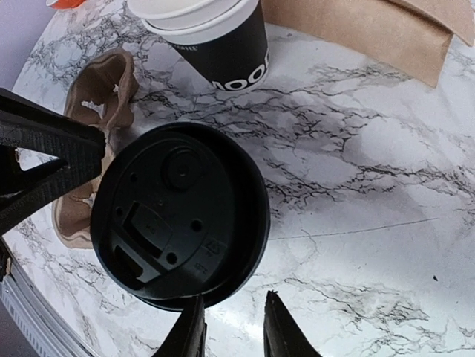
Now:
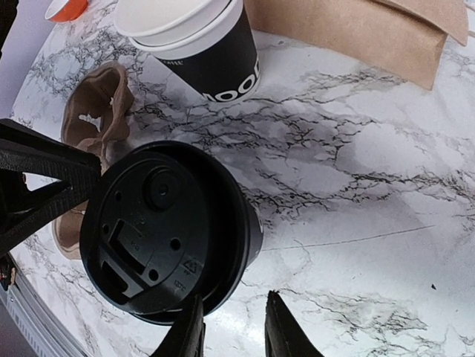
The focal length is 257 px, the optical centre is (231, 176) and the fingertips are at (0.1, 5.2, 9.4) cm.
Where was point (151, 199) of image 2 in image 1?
[169, 180]
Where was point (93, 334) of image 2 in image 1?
[92, 325]
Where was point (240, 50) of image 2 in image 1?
[253, 39]
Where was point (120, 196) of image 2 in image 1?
[135, 178]
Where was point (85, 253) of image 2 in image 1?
[97, 237]
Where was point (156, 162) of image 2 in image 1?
[175, 142]
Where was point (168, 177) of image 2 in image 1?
[188, 158]
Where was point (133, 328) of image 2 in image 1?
[134, 319]
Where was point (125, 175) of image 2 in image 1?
[142, 155]
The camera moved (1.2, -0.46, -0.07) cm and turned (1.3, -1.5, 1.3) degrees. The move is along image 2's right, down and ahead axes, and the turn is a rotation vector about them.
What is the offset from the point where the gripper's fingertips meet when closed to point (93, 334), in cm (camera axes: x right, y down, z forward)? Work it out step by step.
In image 1: (92, 325)
Lens distortion: too large to triangulate
Depth: about 24.0 cm
Right of the camera: about -16.7 cm
Down from the camera: about 19.1 cm
Offset = (right, down, depth) - fingertips = (-16.7, 19.1, 24.0) - (0.1, 5.2, 9.4) = (-16.8, 13.9, 14.6) cm
Between the fingers? no
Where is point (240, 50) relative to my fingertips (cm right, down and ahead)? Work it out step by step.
In image 1: (253, 39)
Lens distortion: too large to triangulate
Depth: about 16.9 cm
Right of the camera: about 0.6 cm
Down from the camera: about -9.0 cm
Offset = (right, down, depth) - fingertips = (0.6, -9.0, 16.9) - (0.1, 5.2, 9.4) = (0.5, -14.2, 7.5) cm
Between the fingers? no
